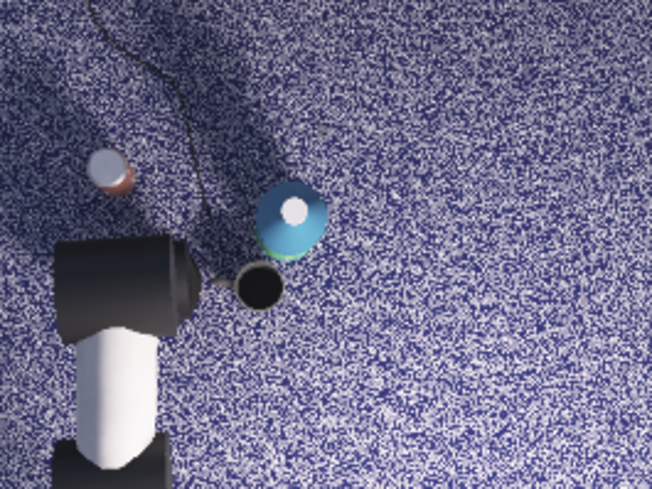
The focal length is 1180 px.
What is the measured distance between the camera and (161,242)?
1.158m

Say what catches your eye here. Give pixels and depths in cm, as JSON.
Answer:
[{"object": "can", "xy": [111, 173], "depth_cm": 154.0}, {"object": "bottle", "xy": [289, 219], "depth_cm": 137.5}]

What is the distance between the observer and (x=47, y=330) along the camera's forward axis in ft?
5.425

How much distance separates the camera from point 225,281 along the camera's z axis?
158.4 centimetres

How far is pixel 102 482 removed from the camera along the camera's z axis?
1160mm

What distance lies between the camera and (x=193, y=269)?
1638 mm

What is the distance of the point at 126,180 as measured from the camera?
5.169 feet

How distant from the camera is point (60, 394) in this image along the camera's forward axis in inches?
64.92
